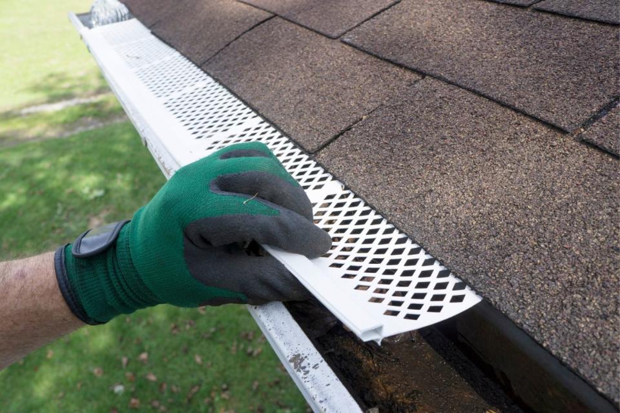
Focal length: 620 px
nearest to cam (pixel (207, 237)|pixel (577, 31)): Pixel (207, 237)
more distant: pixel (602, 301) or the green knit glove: The green knit glove
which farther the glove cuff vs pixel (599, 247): The glove cuff
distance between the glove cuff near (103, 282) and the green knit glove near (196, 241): 4 in
